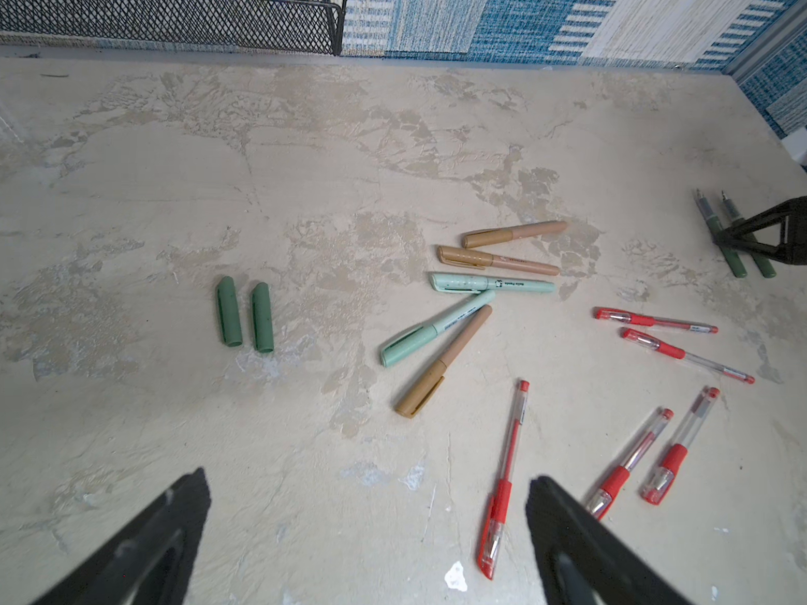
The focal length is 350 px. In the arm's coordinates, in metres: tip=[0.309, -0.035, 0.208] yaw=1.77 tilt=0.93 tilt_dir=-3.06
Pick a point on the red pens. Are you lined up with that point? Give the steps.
Red pens: at (508, 459)
Where the gripper would land if lowered vertically: (324, 488)
Gap right in the picture ~ 0.155 m
Gap up in the picture ~ 0.018 m
Picture right, in the arm's axes = (cos(yaw), sin(yaw)) = (cos(1.77), sin(1.77)) = (-0.198, 0.980)
Picture up, in the arm's axes = (-sin(yaw), cos(yaw)) = (-0.980, -0.198)
Move = gap right * picture right + gap up * picture up = 0.155 * (-0.198, 0.980) + 0.018 * (-0.980, -0.198) = (-0.048, 0.148) m
Goal = tip + move = (0.309, -0.035) + (-0.048, 0.148) = (0.261, 0.113) m
Distance to move = sqrt((-0.048)**2 + 0.148**2) = 0.156 m
Lined up (within 0.02 m)? 0.156 >= 0.02, so no
